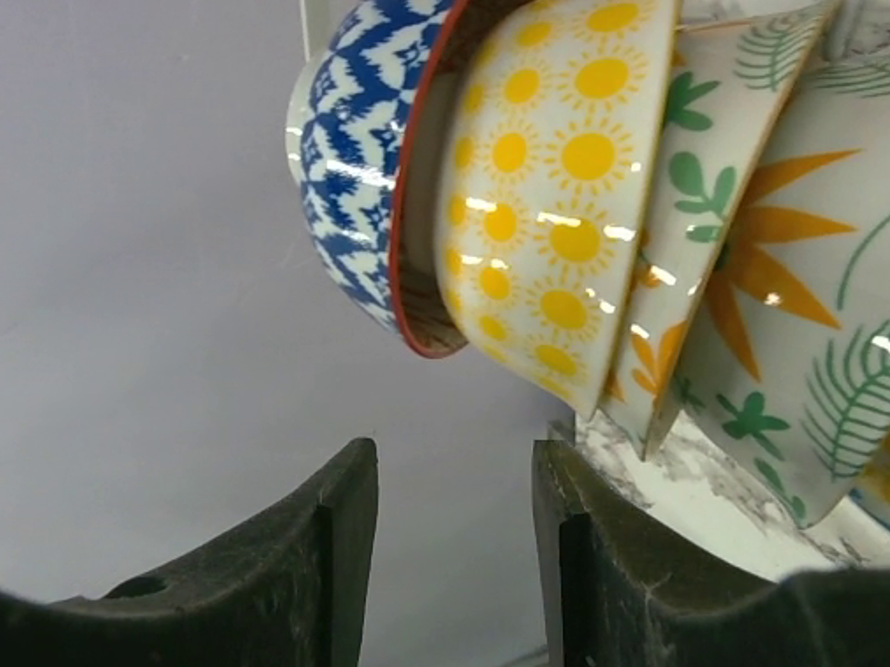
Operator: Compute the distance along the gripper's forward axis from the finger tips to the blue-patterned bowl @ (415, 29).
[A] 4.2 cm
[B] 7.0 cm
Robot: [B] 7.0 cm
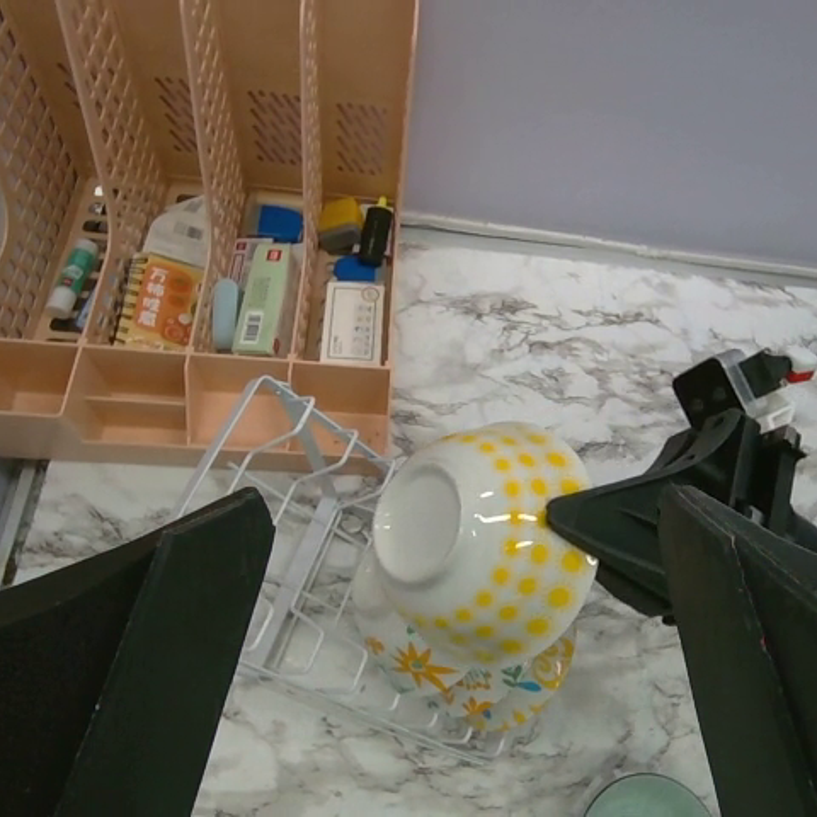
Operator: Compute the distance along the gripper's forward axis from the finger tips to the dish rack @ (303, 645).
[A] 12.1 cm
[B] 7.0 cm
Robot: [A] 12.1 cm
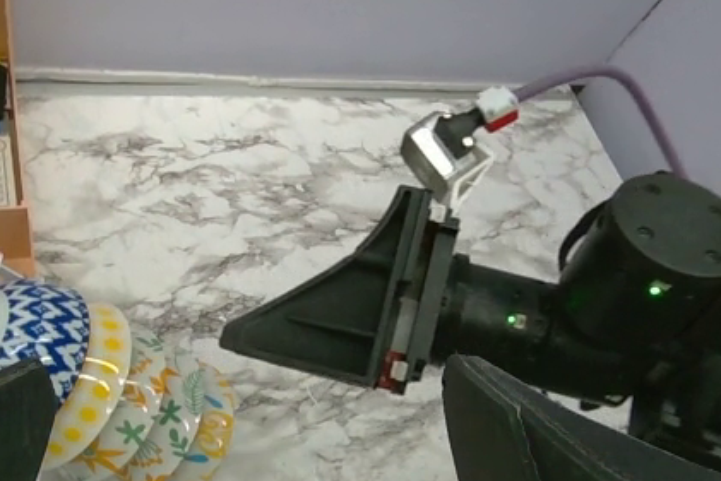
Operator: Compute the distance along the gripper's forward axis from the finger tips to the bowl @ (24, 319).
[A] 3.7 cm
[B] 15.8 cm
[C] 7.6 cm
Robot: [B] 15.8 cm
